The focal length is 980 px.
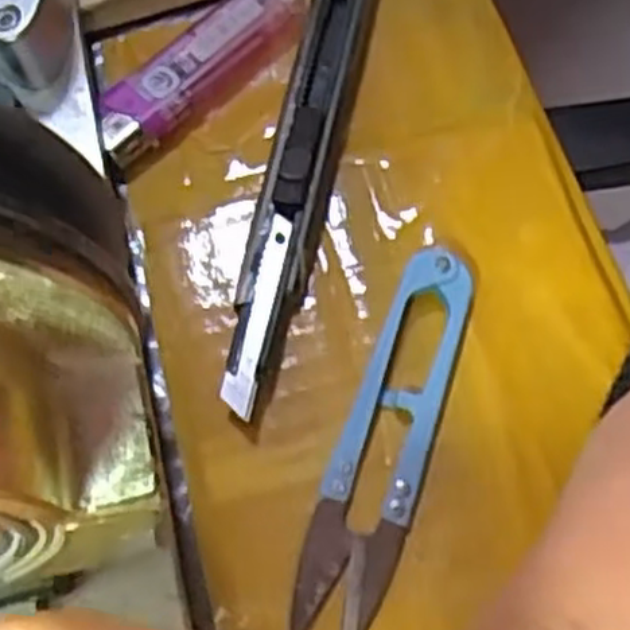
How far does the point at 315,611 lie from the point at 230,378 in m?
0.060

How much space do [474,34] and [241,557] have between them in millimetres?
171

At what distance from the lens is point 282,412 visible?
26.1 centimetres

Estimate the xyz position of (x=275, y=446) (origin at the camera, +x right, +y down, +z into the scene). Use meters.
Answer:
(-0.010, 0.034, 0.259)

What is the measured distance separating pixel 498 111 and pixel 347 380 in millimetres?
94

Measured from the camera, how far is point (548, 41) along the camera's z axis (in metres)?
1.387

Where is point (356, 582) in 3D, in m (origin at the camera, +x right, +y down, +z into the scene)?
(0.010, 0.065, 0.245)

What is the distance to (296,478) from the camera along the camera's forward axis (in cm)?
25.7

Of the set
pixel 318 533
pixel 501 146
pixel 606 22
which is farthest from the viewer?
pixel 606 22

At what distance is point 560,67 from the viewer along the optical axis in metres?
1.408

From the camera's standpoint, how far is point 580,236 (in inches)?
10.82

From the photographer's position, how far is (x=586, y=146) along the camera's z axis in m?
0.453

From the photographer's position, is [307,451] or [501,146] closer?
[307,451]

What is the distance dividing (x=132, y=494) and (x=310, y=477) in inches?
5.24

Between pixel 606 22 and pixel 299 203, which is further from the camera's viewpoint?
pixel 606 22

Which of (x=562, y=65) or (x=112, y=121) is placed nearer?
(x=112, y=121)

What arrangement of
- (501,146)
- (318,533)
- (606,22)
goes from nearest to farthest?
(318,533) → (501,146) → (606,22)

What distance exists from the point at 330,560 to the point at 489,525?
0.130 ft

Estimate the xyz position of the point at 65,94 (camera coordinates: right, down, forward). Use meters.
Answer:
(-0.074, -0.065, 0.282)

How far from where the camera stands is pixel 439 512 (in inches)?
9.89

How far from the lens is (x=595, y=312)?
266mm

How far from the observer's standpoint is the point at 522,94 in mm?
294

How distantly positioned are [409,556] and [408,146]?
0.382 ft
